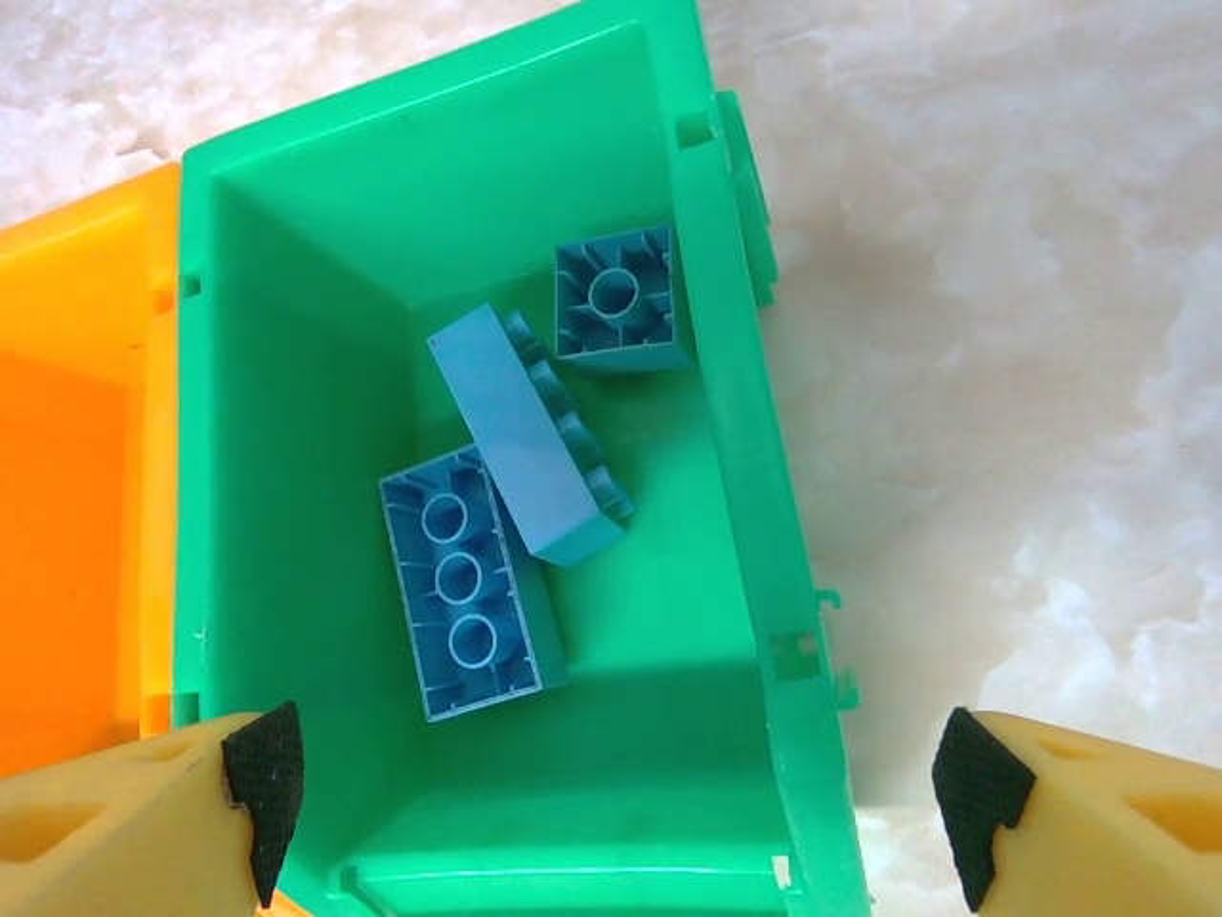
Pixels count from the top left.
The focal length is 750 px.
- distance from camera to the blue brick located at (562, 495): 18 cm
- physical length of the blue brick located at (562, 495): 7 cm
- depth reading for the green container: 18 cm
